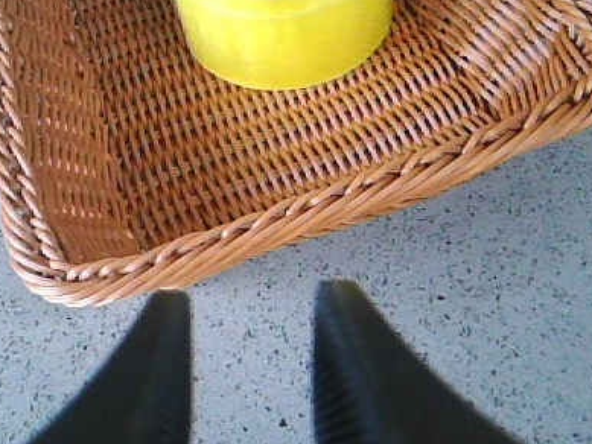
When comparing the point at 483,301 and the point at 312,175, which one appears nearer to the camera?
the point at 483,301

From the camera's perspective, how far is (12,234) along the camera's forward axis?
0.262 metres

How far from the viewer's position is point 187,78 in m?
0.366

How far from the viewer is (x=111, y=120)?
1.166 feet

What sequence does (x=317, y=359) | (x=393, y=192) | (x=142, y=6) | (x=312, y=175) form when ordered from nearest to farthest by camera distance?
1. (x=317, y=359)
2. (x=393, y=192)
3. (x=312, y=175)
4. (x=142, y=6)

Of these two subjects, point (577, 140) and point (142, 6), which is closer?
point (577, 140)

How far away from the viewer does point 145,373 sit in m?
0.087

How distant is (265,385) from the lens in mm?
297

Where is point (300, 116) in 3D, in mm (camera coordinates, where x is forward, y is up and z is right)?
(348, 50, 2)

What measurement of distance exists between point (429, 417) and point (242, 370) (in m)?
0.229

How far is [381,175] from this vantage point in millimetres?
260

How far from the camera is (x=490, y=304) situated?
1.000ft

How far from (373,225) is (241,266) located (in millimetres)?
60

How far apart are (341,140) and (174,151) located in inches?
3.05

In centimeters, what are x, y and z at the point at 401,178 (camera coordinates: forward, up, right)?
(25.7, 1.5, 3.6)

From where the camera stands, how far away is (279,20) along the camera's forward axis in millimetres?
315

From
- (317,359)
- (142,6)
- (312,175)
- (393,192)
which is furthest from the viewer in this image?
(142,6)

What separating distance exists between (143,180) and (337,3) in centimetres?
11.7

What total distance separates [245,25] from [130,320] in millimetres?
135

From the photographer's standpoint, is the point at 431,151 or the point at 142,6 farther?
the point at 142,6

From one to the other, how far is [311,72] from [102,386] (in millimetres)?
275

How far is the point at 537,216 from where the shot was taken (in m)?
0.321

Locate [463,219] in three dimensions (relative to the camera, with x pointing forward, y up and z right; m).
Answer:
(0.324, 0.001, 0.072)
